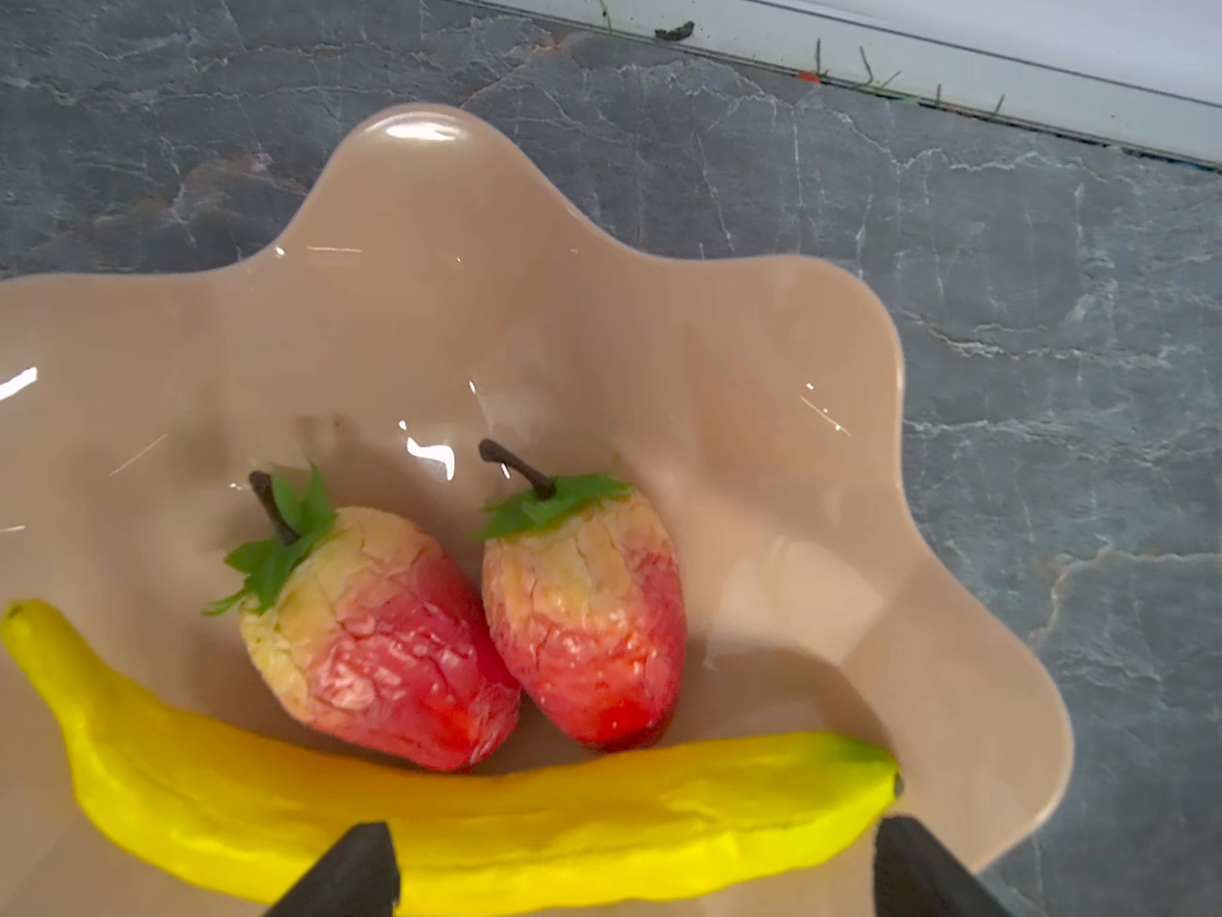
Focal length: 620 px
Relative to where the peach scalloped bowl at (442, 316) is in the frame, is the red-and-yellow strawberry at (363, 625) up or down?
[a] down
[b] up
[a] down

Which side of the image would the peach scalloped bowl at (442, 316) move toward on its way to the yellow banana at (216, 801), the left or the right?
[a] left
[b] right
[a] left

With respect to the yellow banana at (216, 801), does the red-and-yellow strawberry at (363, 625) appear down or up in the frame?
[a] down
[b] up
[b] up

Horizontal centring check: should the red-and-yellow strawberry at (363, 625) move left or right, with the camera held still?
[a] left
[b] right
[b] right

